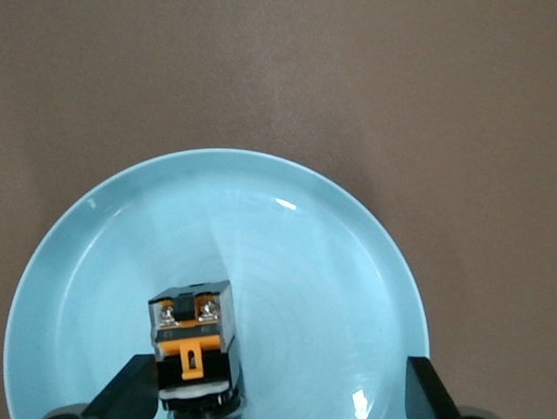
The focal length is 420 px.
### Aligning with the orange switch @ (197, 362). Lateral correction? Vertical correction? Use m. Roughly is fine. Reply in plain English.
Shift 0.03 meters left and 0.01 meters up.

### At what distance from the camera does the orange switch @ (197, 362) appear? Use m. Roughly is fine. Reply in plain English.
About 0.17 meters from the camera.

